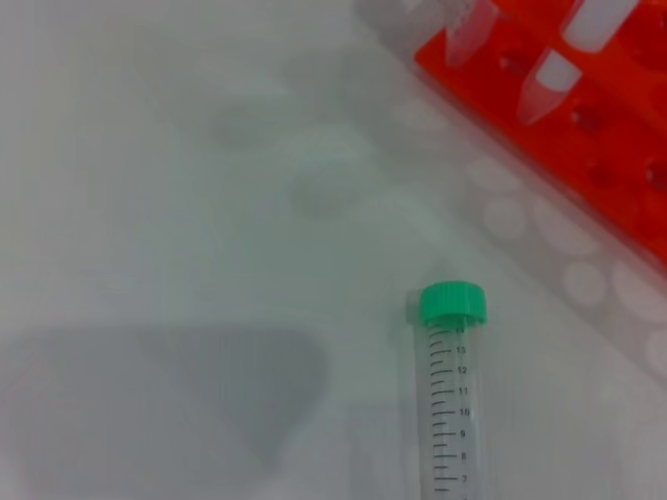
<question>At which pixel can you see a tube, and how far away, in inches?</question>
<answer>(x=453, y=406), 8 in</answer>
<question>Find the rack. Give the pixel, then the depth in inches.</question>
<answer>(x=616, y=155), 10 in</answer>
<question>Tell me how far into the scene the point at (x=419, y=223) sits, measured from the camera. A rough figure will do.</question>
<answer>9 in.</answer>
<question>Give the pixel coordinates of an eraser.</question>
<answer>Not in this picture.</answer>
